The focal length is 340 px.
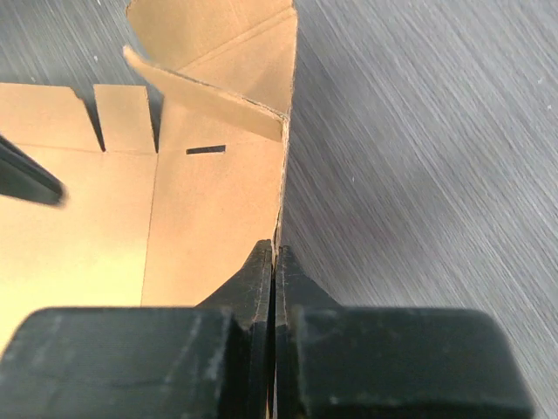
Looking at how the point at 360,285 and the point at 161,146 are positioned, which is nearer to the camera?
the point at 360,285

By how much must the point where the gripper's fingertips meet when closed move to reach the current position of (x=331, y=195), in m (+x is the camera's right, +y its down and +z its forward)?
(0.045, -0.029, 0.131)

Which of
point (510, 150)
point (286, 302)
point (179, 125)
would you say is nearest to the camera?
point (286, 302)

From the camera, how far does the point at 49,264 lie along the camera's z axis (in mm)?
304

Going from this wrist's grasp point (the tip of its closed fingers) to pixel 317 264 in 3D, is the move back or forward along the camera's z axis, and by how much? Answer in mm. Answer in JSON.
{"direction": "forward", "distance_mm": 132}

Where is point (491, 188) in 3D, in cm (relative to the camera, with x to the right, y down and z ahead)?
(16.1, -1.6, 25.8)

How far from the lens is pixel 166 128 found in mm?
302

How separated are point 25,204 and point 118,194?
82 millimetres

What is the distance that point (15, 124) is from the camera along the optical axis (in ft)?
0.980

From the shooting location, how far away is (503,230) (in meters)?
0.256

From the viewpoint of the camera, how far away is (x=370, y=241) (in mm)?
274

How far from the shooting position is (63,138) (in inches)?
11.98

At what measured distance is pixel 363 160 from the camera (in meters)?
0.277

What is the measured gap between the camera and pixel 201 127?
0.888ft

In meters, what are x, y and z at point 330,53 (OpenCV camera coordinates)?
(0.042, -0.130, 0.284)

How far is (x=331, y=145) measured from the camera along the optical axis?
0.282 metres

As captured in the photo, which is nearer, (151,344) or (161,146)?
(151,344)

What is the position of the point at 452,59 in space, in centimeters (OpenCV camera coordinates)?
(13.6, -11.7, 26.6)

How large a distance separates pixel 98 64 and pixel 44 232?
0.166 metres

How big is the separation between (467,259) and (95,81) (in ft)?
1.198

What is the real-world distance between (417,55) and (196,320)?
11.68 inches

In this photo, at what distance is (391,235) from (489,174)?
0.087m

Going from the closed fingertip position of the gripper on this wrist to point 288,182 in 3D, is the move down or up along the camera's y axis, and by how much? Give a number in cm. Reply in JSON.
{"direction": "up", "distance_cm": 4.1}

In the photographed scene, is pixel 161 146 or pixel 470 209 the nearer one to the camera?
pixel 470 209

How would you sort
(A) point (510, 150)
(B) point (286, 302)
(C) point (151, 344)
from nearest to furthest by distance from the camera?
(C) point (151, 344) < (B) point (286, 302) < (A) point (510, 150)

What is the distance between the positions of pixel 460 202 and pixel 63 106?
34.9cm

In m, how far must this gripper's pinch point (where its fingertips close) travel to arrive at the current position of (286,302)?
0.066
